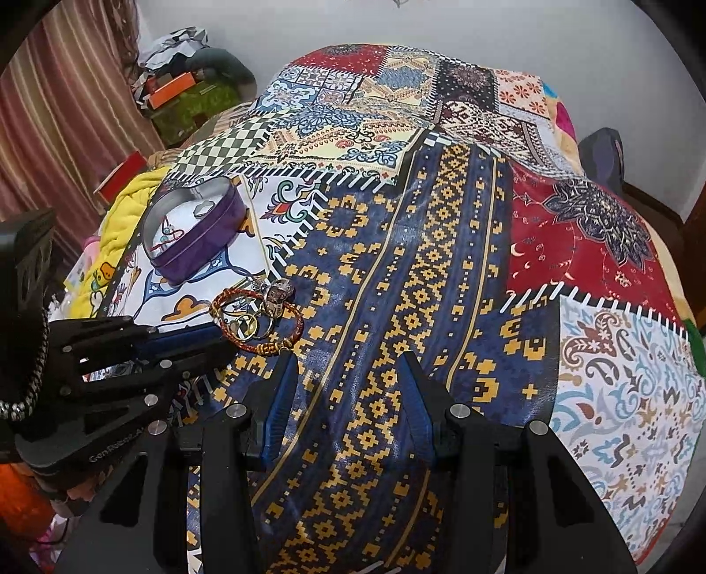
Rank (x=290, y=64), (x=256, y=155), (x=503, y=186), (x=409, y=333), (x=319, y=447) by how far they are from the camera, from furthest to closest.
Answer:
1. (x=290, y=64)
2. (x=256, y=155)
3. (x=503, y=186)
4. (x=409, y=333)
5. (x=319, y=447)

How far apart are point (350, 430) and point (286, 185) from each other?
0.645 feet

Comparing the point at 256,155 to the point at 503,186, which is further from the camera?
the point at 256,155

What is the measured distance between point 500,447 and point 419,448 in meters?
0.025

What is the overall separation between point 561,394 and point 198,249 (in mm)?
238

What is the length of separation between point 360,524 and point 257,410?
0.243 feet

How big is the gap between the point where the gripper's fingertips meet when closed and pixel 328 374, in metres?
0.017

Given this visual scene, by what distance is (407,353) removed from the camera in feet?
0.362

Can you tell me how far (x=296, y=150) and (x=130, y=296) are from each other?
20.4 centimetres

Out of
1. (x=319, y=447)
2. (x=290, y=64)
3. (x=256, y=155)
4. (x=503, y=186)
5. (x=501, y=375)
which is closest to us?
(x=501, y=375)

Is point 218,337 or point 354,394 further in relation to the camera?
point 218,337

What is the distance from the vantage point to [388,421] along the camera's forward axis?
0.122 m

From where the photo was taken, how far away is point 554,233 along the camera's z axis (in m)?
0.136

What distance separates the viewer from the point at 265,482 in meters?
0.103

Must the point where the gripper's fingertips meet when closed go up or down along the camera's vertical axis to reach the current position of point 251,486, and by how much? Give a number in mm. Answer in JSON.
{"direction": "down", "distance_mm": 57}

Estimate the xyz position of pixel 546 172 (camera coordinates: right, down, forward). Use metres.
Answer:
(0.254, -0.150, 0.246)

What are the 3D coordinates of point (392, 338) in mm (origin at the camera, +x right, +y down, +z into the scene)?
(26, 26, 147)

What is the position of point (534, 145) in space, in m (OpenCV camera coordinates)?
(0.334, -0.257, 0.340)

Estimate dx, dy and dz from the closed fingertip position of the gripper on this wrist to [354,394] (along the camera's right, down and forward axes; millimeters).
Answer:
(4, 16, 3)

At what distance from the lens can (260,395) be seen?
8.4cm

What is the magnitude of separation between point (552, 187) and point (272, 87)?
59.0 centimetres

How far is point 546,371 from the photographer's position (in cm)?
8.4

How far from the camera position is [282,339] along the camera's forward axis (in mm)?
156

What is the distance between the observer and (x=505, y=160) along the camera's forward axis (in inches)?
7.10

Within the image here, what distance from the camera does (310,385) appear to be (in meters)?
0.139

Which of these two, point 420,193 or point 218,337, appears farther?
point 420,193

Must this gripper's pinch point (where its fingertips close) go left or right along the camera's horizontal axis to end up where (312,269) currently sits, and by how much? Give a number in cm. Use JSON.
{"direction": "left", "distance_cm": 2.2}
